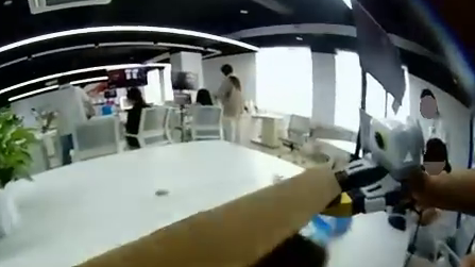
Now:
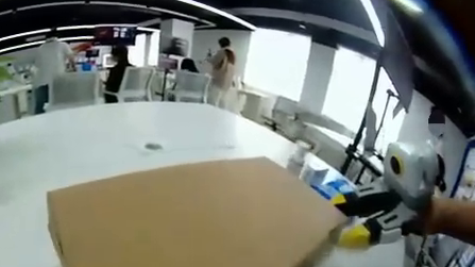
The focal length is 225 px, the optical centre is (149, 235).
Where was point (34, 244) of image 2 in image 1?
out of view
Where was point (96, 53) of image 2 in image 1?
[113, 94]
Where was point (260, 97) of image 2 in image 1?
[274, 119]
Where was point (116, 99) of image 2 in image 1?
[137, 141]
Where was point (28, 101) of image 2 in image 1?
[54, 146]
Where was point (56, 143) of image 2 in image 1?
[84, 193]
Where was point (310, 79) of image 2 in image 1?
[318, 91]
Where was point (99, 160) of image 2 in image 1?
[118, 207]
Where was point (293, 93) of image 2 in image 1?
[305, 108]
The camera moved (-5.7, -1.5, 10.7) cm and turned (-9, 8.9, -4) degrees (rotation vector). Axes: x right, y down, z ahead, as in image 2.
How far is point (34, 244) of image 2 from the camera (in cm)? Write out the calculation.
Match in image 1: out of view, so can't triangulate
Depth ≈ 25.8 cm
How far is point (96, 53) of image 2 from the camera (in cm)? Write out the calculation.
Match in image 1: (113, 94)
Lens distortion: too large to triangulate
Depth ≈ 431.7 cm
